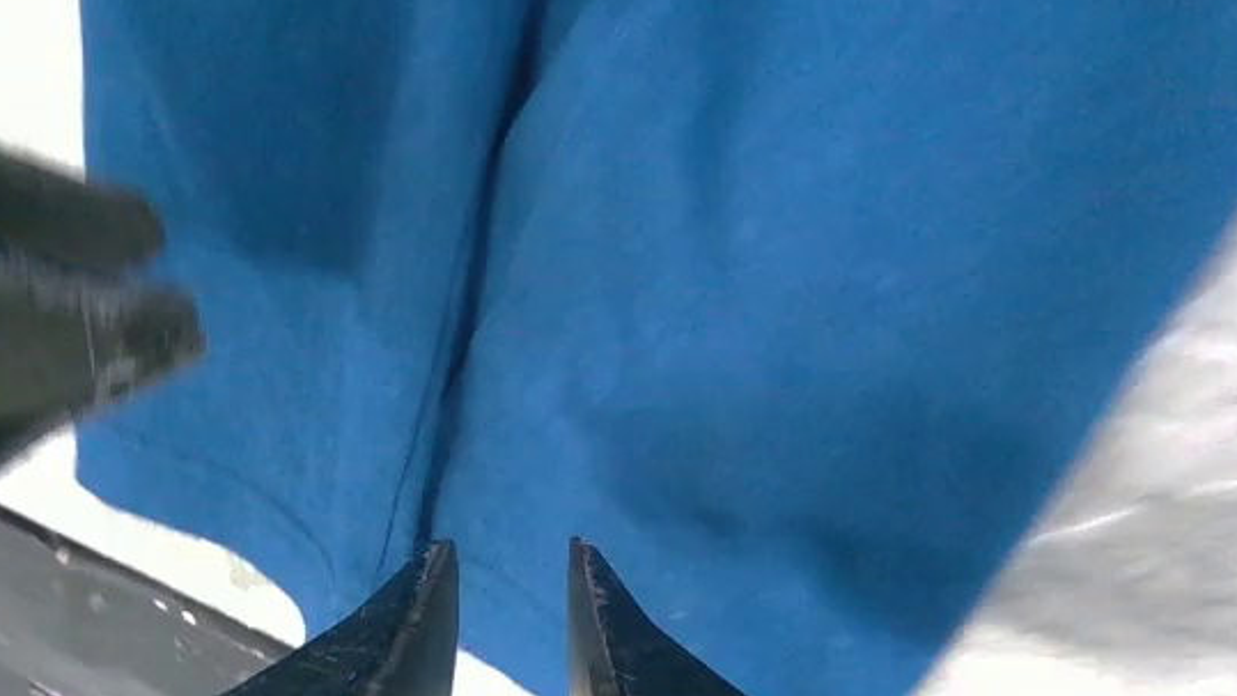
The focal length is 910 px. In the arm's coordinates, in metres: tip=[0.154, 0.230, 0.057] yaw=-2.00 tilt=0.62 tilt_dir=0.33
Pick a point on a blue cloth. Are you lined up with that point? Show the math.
Blue cloth: pixel (740, 246)
Where the gripper would land if lowered straight down: (605, 471)
Error right in the image ≈ 0.024 m
Error up in the image ≈ 0.047 m
Image right, in the arm's axes = (cos(yaw), sin(yaw)) = (cos(-2.00), sin(-2.00)) = (-0.416, -0.909)
Image up, in the arm's axes = (-sin(yaw), cos(yaw)) = (0.909, -0.416)
Move = error right * image right + error up * image up = 0.024 * (-0.416, -0.909) + 0.047 * (0.909, -0.416) = (0.033, -0.041) m
New position = tip + move = (0.154, 0.230) + (0.033, -0.041) = (0.187, 0.189) m
Distance to move = sqrt(0.033^2 + (-0.041)^2) = 0.053 m
Lined up (within 0.02 m)? 0.053 >= 0.02, so no
